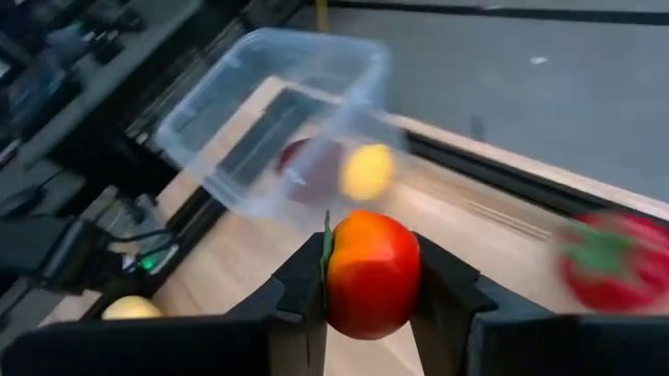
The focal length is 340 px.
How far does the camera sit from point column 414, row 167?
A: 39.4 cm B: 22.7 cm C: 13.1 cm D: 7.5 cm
A
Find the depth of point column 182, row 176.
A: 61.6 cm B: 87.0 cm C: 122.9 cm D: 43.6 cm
A
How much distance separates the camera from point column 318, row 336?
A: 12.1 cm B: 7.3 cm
B
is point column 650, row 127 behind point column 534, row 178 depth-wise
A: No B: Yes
B
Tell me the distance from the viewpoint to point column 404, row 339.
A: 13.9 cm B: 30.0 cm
B
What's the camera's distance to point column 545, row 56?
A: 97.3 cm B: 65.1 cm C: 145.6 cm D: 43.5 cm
C
